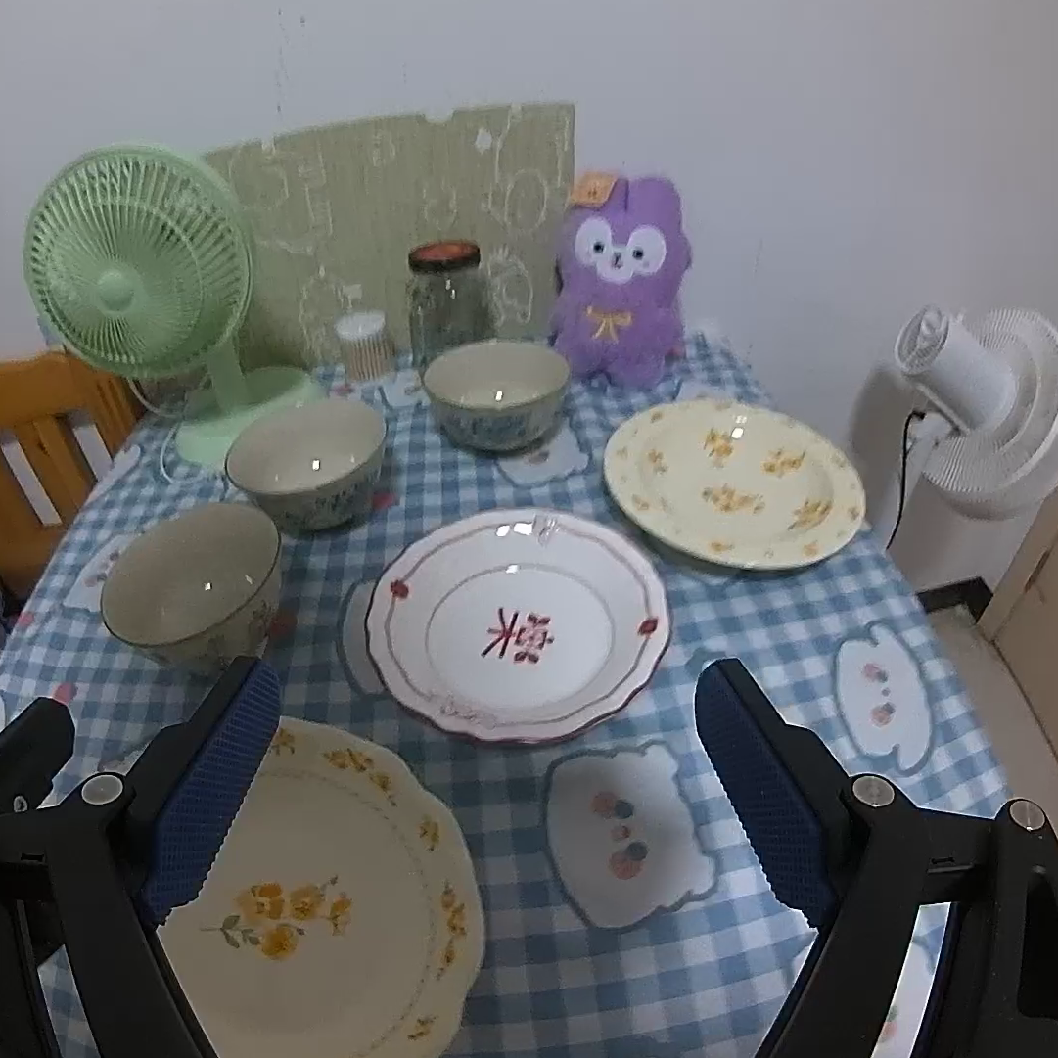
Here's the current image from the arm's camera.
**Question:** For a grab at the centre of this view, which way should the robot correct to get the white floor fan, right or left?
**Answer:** right

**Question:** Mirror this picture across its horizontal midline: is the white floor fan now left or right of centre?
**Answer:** right

